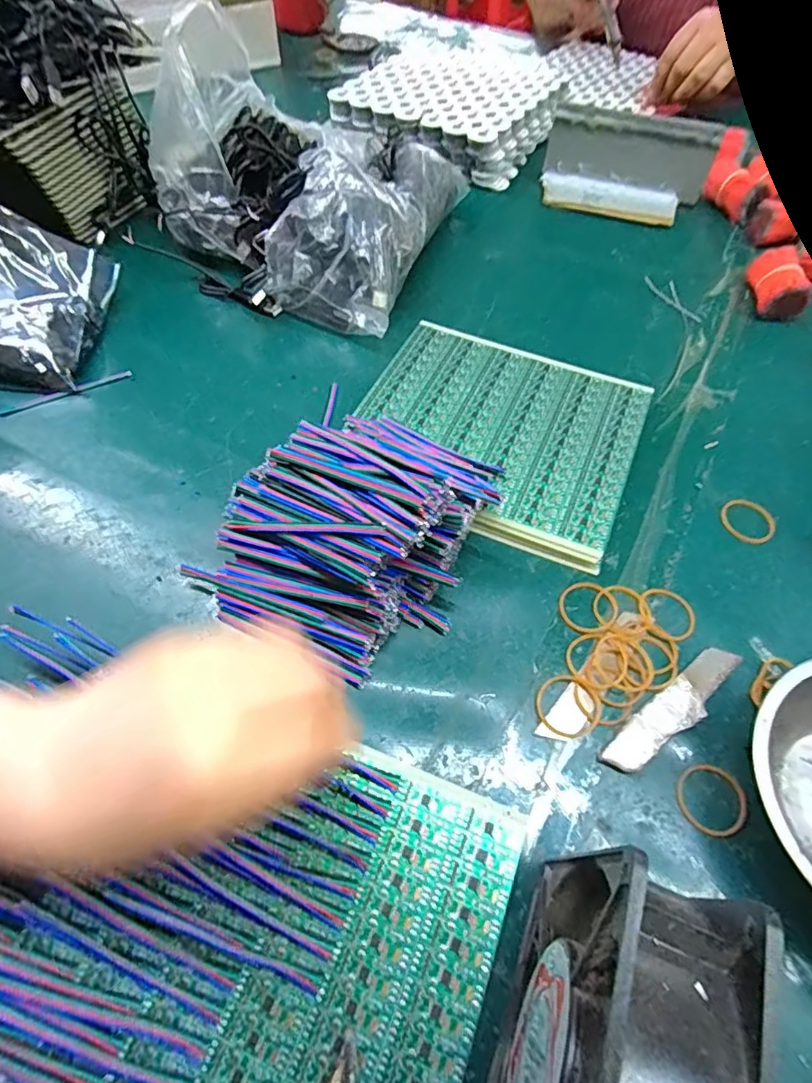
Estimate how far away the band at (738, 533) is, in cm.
35.6
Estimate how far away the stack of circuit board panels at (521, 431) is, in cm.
39.3
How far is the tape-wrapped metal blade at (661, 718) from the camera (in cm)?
28.6
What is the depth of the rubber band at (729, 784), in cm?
26.5
